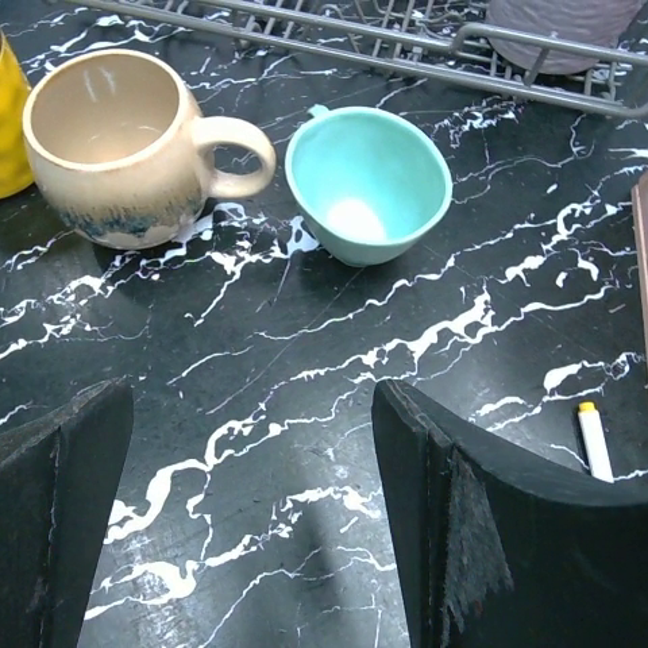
- Shifting the gripper to the camera's left: is that moving closer to the cream ceramic mug?
- yes
- Drawing a vertical line through the cream ceramic mug, how many of the mint cup and the cream ceramic mug lie strictly to its right in the picture: none or one?
- one
